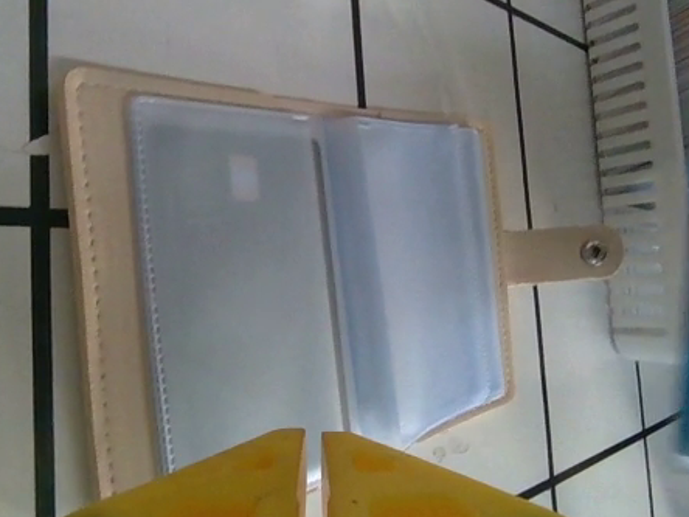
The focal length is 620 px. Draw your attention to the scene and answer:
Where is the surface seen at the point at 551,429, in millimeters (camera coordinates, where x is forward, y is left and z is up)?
(261, -85, -70)

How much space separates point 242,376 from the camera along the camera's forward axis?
5.66 inches

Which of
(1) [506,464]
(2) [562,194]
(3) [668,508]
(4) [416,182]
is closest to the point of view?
(4) [416,182]

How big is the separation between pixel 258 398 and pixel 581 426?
0.186 m

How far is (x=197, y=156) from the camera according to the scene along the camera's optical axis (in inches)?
5.47

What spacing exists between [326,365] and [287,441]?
79 millimetres

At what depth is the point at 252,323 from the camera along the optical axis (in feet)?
0.481

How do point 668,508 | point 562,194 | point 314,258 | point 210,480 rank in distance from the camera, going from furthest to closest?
point 668,508 > point 562,194 > point 314,258 > point 210,480

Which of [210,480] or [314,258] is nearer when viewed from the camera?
[210,480]

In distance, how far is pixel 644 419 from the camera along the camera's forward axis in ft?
1.085

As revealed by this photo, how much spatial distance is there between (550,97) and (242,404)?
0.214 m

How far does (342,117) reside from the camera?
0.602ft

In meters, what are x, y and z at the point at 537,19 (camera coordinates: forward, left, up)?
(0.285, -0.089, 0.111)

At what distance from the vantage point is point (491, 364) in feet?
0.721

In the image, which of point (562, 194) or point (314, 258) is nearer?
point (314, 258)

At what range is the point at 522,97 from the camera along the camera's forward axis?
268 millimetres

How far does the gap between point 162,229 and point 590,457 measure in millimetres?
233

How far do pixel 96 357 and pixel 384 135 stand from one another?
10.7 centimetres

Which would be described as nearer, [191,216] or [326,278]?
[191,216]

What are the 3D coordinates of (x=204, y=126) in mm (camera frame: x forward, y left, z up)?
(142, 33, 31)

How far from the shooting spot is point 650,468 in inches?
13.05

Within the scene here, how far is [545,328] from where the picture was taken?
0.264 metres

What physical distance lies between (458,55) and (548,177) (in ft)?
0.249
